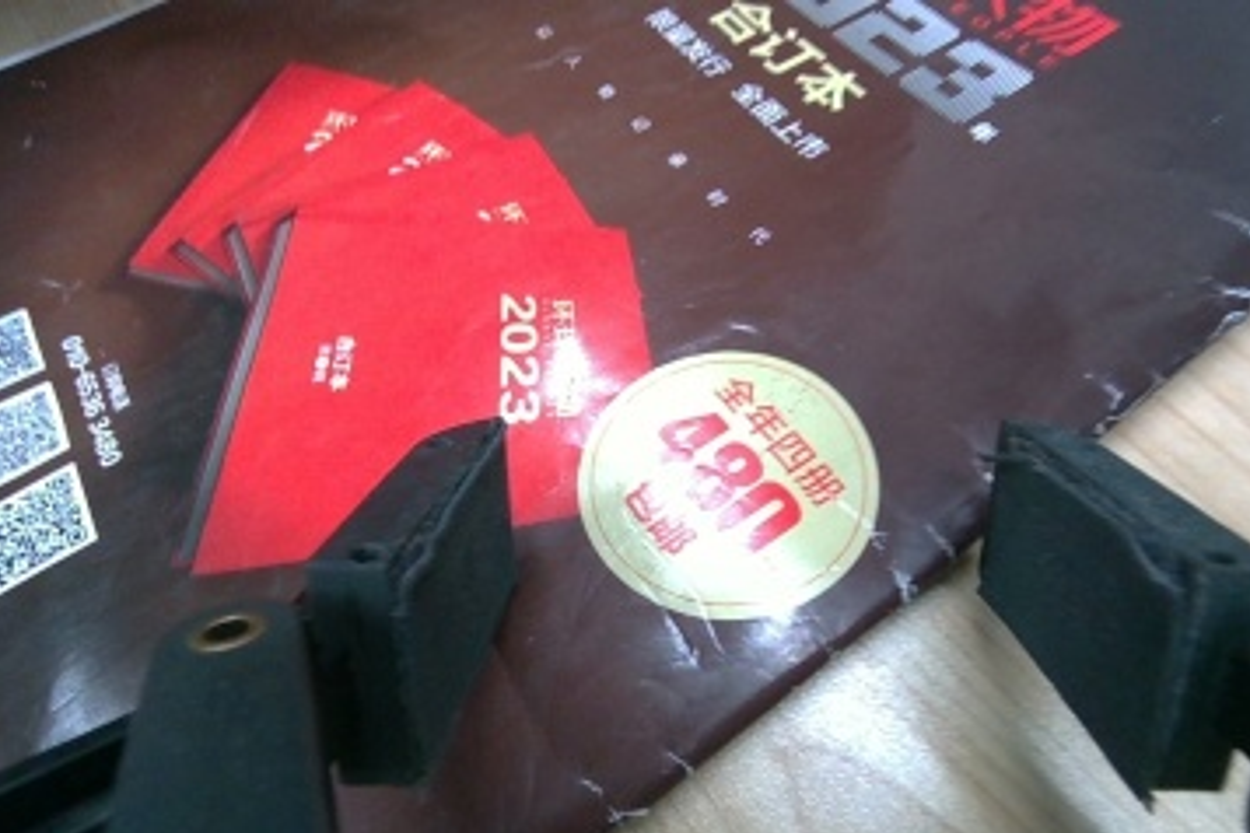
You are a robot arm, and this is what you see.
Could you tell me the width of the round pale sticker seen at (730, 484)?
4.3 centimeters
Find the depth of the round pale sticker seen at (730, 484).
11.0 centimeters
